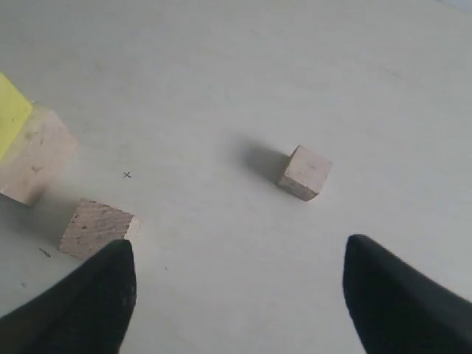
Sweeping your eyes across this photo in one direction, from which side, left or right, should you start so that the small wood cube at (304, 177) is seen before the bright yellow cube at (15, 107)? right
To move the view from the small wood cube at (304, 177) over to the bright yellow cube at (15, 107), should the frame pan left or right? left
